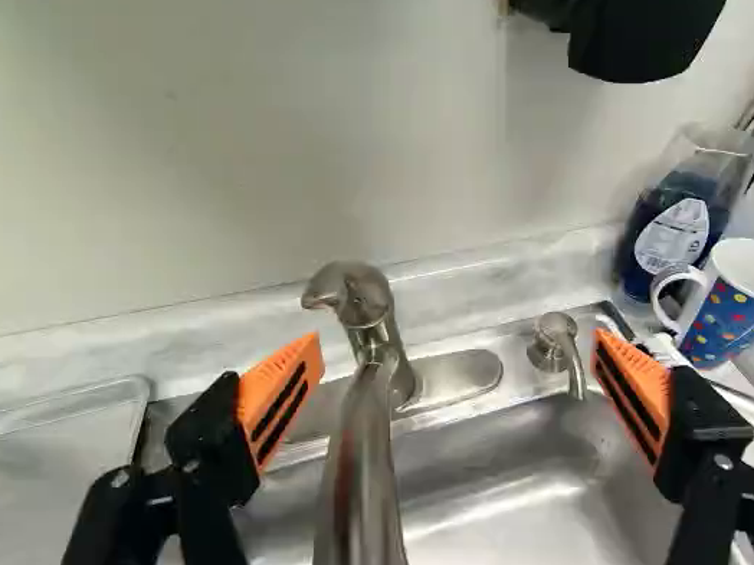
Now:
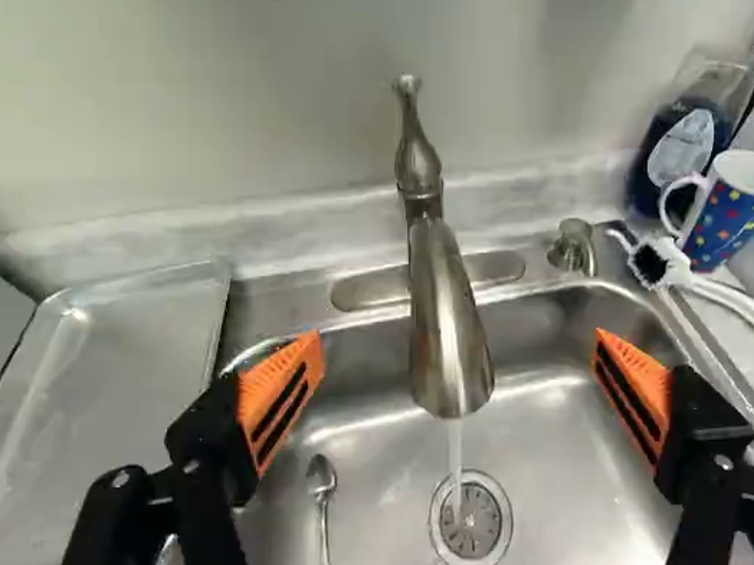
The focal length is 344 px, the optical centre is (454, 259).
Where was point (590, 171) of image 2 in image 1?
[571, 254]
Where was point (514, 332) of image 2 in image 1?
[493, 445]
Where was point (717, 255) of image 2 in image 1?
[721, 354]
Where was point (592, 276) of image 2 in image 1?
[579, 384]
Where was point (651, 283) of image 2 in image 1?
hidden
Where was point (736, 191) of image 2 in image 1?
[741, 295]
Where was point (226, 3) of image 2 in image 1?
[105, 106]
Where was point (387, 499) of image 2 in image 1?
out of view
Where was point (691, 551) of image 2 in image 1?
on the gripper
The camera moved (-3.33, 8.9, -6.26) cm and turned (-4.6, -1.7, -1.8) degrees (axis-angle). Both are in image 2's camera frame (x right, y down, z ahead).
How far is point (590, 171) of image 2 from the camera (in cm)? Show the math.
In image 1: (571, 254)
Lens distortion: small
Without the rotation = (571, 254) rotated by (4.6, 1.7, 1.8) degrees = (584, 230)
Shift in y = 230 - 171 = 59 px
Pixels from centre = 230 - 259 = -29 px
Depth = (focal length * move down - pixels from centre * move ahead) / shift = (344 * 8.9 - (-29) * (-6.26)) / 59 = (3061.6 - 181.54) / 59 = 2880.06 / 59 = 48.8 cm
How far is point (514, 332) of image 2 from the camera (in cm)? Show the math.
In image 1: (493, 445)
Lens distortion: small
Without the rotation = (493, 445) rotated by (4.6, 1.7, 1.8) degrees = (496, 413)
Shift in y = 413 - 332 = 81 px
Pixels from centre = 413 - 259 = 154 px
Depth = (focal length * move down - pixels from centre * move ahead) / shift = (344 * 8.9 - 154 * (-6.26)) / 81 = (3061.6 - (-964.04)) / 81 = 4025.64 / 81 = 49.7 cm
